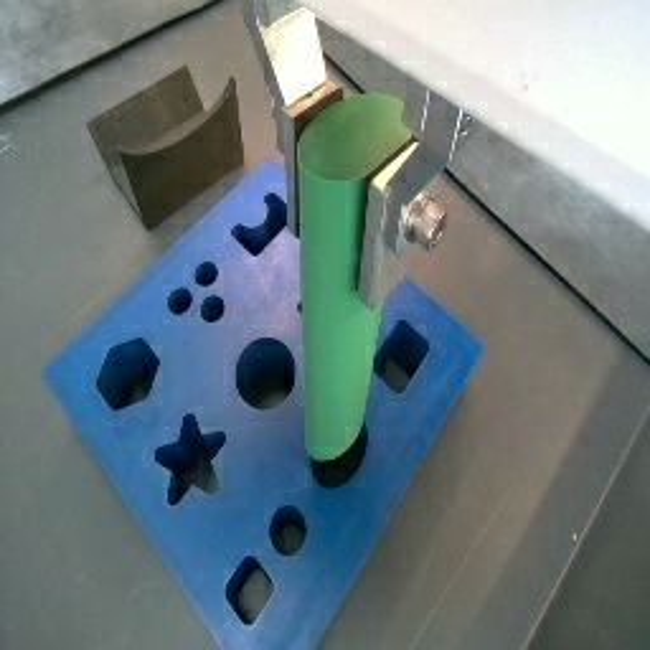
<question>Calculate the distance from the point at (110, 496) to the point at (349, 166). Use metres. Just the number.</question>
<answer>0.275</answer>
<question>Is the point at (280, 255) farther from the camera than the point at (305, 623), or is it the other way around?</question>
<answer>point at (280, 255)</answer>
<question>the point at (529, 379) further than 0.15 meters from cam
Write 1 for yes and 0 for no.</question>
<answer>1</answer>
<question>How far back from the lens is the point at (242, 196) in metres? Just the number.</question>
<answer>0.352</answer>
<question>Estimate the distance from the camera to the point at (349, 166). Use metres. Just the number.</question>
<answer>0.116</answer>
